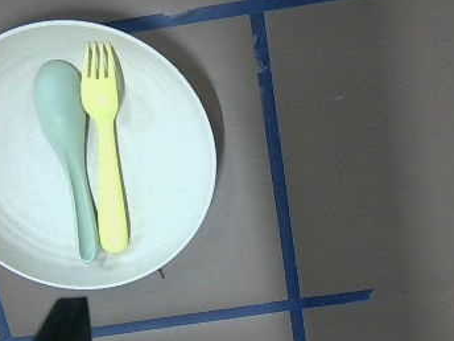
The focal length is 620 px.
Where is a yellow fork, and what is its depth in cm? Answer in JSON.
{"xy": [110, 165], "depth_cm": 44.9}
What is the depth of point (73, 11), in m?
0.428
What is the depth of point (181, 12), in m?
0.427
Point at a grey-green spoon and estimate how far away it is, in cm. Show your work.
Pixel: (67, 130)
Opposite edges: (51, 61), (88, 260)
Size in pixels = √((88 - 51)² + (260 - 61)²) = 202 px
True size ≈ 15.0 cm
Distance from the camera = focal length × true size / size in pixels = 620 × 15.0 / 202 = 46.0 cm
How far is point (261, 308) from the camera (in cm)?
50.1
